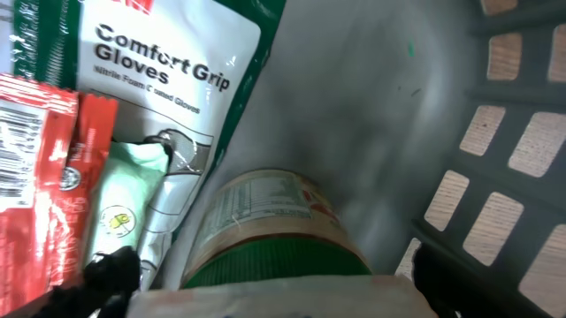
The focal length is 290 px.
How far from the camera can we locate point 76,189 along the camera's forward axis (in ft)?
0.303

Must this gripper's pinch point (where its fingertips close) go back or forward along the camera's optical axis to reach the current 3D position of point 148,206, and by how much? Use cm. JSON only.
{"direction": "forward", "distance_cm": 1.9}

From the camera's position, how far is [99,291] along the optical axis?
68 millimetres

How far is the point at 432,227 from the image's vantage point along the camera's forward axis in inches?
5.08

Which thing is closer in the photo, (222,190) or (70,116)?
(70,116)

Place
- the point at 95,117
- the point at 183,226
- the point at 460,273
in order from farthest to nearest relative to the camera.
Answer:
1. the point at 183,226
2. the point at 95,117
3. the point at 460,273

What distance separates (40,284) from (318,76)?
0.132 m

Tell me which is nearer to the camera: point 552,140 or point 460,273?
point 460,273

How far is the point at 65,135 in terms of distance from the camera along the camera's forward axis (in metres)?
0.087

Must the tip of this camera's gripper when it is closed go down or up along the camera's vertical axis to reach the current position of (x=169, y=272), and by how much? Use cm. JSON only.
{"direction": "down", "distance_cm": 2.5}

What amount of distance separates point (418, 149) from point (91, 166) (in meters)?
0.139

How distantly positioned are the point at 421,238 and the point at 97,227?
136mm

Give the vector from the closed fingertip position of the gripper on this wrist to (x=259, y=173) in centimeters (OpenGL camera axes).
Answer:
(-1.0, 2.7, -3.8)

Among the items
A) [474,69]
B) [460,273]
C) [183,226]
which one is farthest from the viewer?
[183,226]

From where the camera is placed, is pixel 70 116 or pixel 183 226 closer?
pixel 70 116

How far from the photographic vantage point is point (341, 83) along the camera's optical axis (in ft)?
0.424

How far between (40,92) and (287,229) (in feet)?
0.275

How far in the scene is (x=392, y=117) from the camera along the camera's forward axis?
0.447ft

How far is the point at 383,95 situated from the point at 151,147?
0.336 feet

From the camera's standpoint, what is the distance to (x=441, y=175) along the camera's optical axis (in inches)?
5.14

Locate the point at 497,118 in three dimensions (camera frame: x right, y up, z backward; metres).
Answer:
(0.083, 0.016, -0.111)

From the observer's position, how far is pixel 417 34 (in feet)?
0.412

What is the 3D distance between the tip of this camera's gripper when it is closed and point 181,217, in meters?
0.055

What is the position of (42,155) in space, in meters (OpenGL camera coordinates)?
(-0.073, 0.001, -0.086)

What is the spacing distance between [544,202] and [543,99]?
0.035m

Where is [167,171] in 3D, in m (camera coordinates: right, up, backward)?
(-0.047, -0.005, -0.116)

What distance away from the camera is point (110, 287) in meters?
0.072
